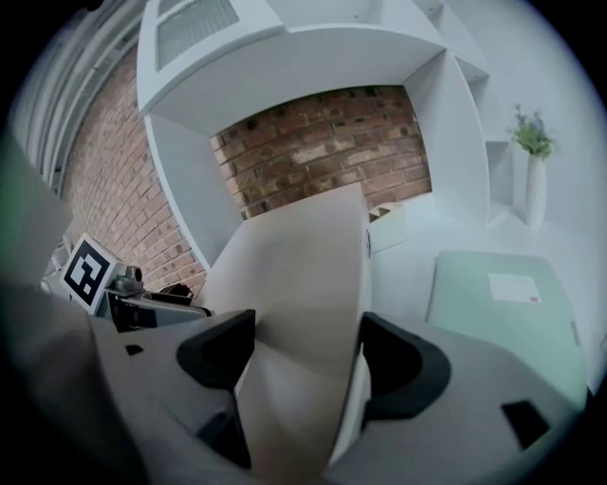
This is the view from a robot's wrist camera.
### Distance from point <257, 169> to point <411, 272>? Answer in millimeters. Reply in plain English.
Somewhere around 546 millimeters.

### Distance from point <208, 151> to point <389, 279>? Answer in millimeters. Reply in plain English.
Somewhere around 586 millimeters.

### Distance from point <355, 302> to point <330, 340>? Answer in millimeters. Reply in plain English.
Somewhere around 26 millimeters.

